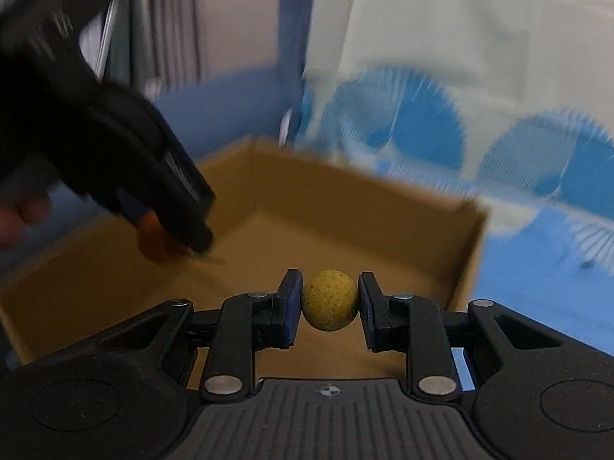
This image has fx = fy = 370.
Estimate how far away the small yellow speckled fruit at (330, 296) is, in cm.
14.0
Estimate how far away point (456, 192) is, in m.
0.543
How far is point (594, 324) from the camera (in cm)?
32.0
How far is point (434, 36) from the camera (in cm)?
53.9
